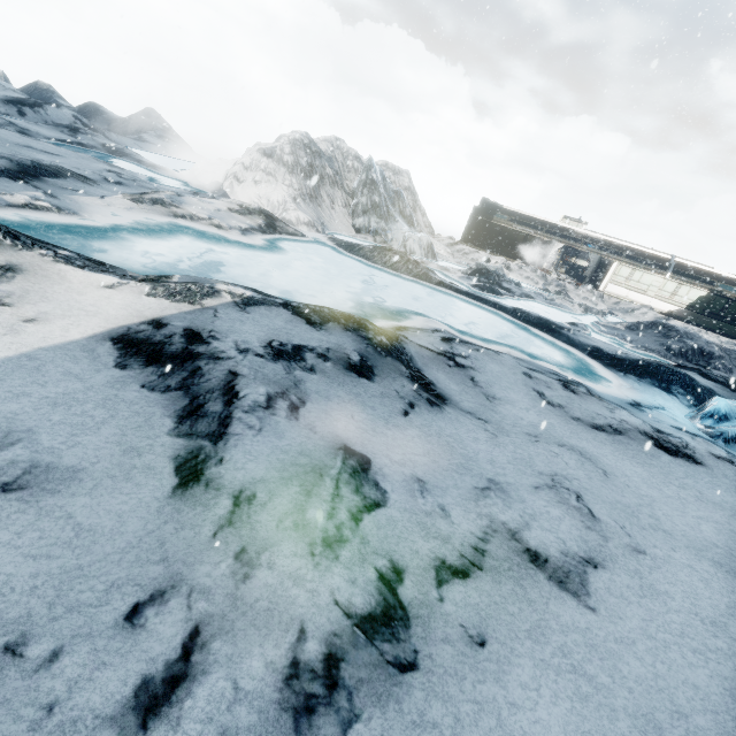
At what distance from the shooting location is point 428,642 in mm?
2723

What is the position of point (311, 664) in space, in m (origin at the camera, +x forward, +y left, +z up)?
(2.33, 0.36, -1.87)

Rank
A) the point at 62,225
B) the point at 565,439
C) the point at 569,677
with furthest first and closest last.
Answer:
the point at 62,225 → the point at 565,439 → the point at 569,677

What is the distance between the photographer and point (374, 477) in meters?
3.91

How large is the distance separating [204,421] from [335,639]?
7.93 feet

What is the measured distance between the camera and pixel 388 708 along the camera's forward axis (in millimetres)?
2301

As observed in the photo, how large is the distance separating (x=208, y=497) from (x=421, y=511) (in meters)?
2.03

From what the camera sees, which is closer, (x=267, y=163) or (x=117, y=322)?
(x=117, y=322)

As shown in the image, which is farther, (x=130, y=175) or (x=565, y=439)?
(x=130, y=175)

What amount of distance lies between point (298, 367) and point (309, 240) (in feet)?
49.1

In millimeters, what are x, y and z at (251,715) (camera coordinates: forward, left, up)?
(2023, 642, -1913)

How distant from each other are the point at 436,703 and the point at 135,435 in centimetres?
332

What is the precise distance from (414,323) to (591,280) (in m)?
30.7

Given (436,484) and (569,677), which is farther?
(436,484)

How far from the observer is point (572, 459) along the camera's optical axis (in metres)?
5.91

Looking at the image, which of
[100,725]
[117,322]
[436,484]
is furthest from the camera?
[117,322]

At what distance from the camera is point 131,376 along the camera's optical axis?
167 inches

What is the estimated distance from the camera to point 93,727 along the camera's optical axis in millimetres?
1845

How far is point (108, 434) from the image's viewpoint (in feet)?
11.5

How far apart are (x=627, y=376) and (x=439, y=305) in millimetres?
7094

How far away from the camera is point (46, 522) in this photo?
8.88 feet

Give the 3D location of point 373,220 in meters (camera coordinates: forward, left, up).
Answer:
(26.83, -0.38, 10.77)

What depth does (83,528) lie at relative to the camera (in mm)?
2729
